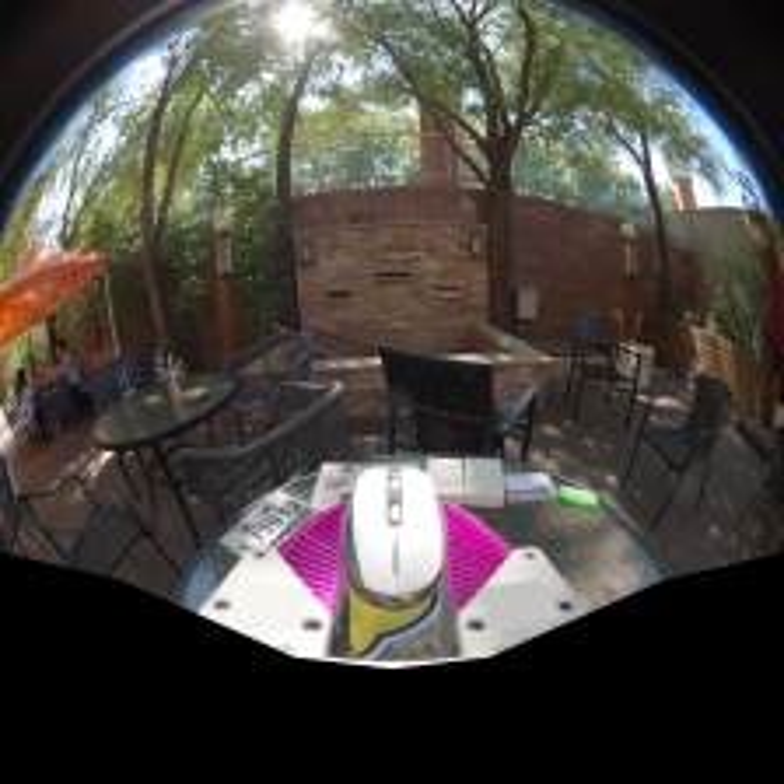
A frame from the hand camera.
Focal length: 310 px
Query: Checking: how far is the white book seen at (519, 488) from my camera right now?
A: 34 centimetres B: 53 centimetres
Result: B
